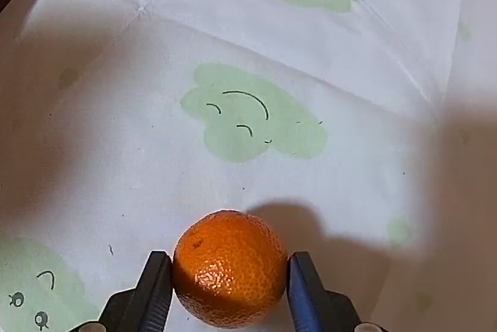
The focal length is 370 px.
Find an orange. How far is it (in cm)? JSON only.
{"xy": [228, 259], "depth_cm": 10.6}
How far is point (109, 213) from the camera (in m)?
0.150
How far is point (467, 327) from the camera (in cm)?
12.1
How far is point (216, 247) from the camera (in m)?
0.108
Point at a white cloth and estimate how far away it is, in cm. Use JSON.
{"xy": [485, 159], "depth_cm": 15.0}
